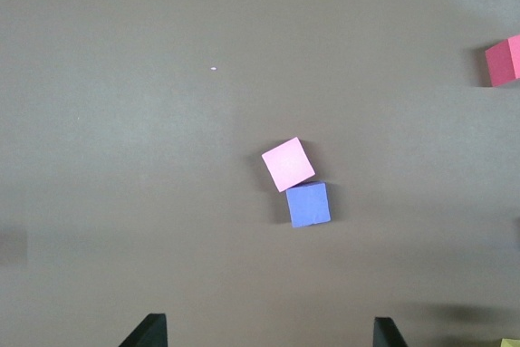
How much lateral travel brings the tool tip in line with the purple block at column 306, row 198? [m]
right by 0.03
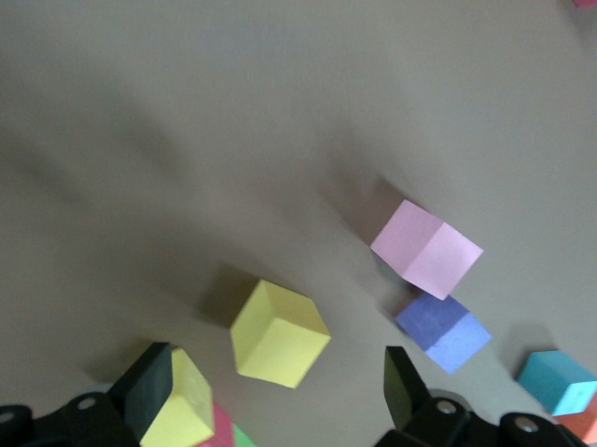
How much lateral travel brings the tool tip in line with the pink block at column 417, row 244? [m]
right by 0.11
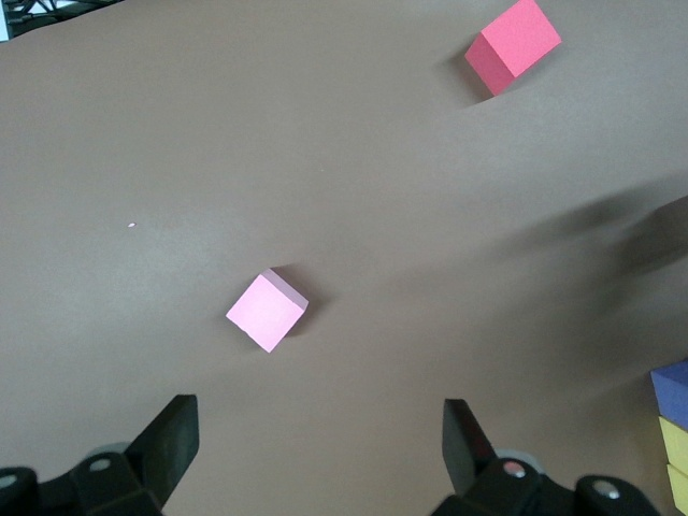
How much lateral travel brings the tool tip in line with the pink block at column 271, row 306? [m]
left by 0.07
